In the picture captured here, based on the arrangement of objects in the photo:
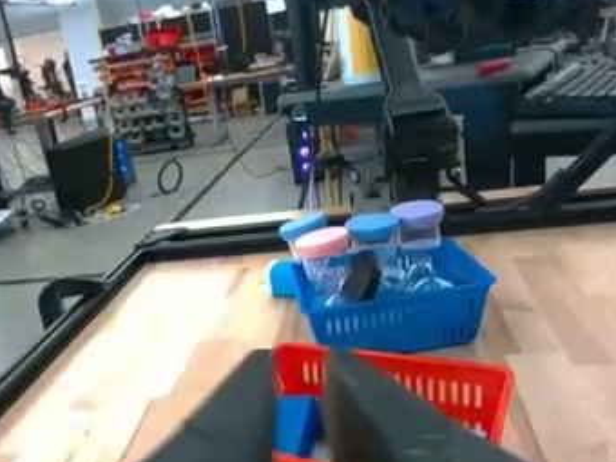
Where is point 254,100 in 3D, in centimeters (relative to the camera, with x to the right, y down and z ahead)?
(-53.9, -126.1, 576.5)

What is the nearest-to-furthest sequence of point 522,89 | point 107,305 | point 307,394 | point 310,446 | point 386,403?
point 386,403 → point 310,446 → point 307,394 → point 107,305 → point 522,89

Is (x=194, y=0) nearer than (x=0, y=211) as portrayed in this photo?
No

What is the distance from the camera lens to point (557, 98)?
979mm

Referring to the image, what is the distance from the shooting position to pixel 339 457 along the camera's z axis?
0.09 m

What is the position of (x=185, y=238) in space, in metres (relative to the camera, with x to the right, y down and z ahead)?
(-0.175, 0.011, 0.818)

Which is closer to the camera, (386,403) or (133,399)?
(386,403)

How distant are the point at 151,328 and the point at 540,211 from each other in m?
0.47

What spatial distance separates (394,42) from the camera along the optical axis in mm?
739

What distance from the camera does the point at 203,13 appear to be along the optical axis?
16.880 feet

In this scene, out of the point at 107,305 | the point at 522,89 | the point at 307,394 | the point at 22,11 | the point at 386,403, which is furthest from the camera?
the point at 22,11

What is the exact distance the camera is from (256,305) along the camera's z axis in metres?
0.61

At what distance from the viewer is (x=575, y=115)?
96.9 cm

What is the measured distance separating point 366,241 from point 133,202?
14.210 ft

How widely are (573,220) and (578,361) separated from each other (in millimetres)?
308

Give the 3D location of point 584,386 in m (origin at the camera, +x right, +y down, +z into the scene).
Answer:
(0.189, 0.108, 0.418)

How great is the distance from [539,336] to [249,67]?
16.800 feet

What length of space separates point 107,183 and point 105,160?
179 millimetres

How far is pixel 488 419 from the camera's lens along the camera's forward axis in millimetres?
348

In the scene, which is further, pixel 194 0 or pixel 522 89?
pixel 194 0

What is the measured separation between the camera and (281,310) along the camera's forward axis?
1.929 ft

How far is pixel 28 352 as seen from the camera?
1.729 ft

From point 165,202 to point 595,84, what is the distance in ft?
12.17
